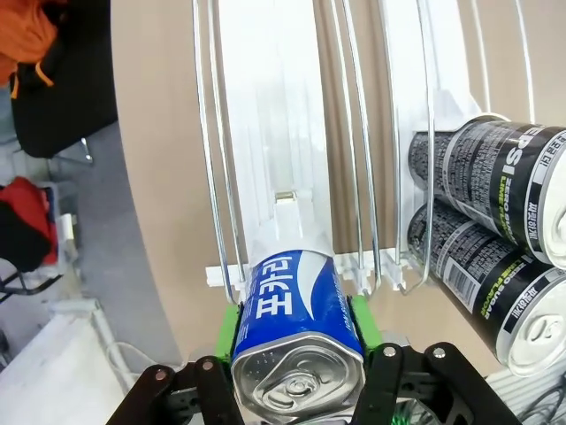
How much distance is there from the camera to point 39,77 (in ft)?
2.01

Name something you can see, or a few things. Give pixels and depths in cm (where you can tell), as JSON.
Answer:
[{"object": "black Pepsi cans", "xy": [495, 240]}, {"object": "wire rails", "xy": [210, 177]}, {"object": "blue Pocari can", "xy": [294, 297], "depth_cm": 11.6}, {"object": "dispenser", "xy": [275, 133], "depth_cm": 21.7}]

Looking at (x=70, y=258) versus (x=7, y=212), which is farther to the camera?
(x=70, y=258)

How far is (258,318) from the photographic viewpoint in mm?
110

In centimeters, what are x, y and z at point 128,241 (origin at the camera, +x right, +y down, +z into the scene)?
(-63.9, 9.7, 121.9)

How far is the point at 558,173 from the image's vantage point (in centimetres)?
8.4

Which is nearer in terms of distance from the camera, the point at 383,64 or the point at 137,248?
the point at 383,64

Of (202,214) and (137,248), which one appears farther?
(137,248)

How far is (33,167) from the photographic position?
1122 mm

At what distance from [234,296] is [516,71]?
31.1 centimetres

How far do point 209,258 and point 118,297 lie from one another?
1293 millimetres

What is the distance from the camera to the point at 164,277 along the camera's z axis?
25.5 cm

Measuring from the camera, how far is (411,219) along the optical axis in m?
0.23

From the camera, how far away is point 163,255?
0.818 feet

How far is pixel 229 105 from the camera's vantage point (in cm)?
21.2

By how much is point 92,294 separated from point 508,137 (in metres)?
1.59

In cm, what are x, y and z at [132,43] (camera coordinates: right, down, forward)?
(-11.5, -13.2, 20.1)

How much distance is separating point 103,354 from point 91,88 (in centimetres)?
125.7
